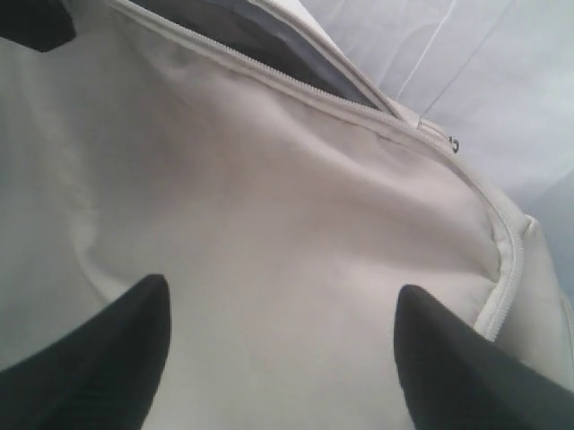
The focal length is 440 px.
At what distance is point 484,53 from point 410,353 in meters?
0.502

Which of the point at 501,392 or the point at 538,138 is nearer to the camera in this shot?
the point at 501,392

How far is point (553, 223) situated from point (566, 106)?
13.1 centimetres

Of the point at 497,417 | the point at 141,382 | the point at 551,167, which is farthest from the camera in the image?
the point at 551,167

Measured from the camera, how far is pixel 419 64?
1.957 ft

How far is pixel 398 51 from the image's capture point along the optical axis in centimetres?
61.7

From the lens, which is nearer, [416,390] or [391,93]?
[416,390]

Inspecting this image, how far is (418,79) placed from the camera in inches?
23.84

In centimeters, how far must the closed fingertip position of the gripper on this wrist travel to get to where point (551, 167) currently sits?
47.7

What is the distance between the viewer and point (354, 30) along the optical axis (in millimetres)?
669

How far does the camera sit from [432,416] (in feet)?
0.314

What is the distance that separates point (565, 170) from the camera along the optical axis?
0.479 metres

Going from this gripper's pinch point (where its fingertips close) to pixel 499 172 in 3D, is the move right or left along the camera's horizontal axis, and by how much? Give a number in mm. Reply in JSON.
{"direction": "right", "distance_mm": 262}

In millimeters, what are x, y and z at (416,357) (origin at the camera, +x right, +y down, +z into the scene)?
(31, 38, 105)

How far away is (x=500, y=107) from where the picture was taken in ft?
1.716

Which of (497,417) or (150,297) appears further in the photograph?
(150,297)

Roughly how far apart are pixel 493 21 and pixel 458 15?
0.046 metres

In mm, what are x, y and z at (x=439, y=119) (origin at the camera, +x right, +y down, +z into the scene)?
(207, -105, 596)

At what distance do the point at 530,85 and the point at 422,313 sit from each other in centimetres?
47.5

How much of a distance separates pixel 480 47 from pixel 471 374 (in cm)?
52.6

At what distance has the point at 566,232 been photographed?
1.616 feet

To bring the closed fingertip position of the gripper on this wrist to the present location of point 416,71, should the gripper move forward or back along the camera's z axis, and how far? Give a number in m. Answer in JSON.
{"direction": "forward", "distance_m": 0.484}

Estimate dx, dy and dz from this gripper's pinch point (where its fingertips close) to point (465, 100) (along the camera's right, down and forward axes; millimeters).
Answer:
(225, -154, 439)

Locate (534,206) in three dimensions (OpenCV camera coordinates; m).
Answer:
(0.287, 0.010, 0.516)

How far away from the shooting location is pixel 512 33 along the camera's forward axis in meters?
0.487

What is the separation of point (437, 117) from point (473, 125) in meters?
0.053

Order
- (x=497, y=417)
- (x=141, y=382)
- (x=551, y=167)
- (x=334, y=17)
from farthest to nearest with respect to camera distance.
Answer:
(x=334, y=17) → (x=551, y=167) → (x=141, y=382) → (x=497, y=417)
